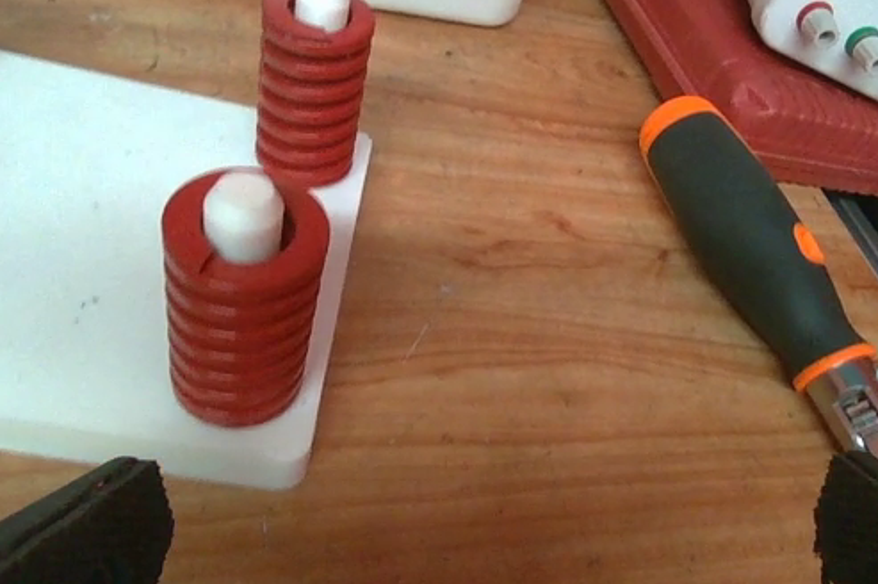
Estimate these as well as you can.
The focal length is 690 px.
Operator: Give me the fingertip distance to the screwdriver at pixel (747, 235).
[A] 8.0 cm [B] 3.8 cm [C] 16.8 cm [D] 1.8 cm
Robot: [C]
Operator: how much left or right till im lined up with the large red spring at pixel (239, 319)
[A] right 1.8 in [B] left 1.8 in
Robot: [B]
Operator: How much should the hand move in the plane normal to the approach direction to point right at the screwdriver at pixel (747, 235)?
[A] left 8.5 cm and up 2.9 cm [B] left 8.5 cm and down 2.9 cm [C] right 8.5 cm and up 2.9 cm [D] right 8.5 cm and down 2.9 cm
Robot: [D]
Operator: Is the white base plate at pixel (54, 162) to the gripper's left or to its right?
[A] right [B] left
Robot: [B]
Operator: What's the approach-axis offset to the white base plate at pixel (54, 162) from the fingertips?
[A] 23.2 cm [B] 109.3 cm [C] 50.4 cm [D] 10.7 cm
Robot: [D]
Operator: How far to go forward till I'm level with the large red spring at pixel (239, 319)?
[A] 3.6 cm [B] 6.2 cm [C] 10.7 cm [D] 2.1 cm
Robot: [A]
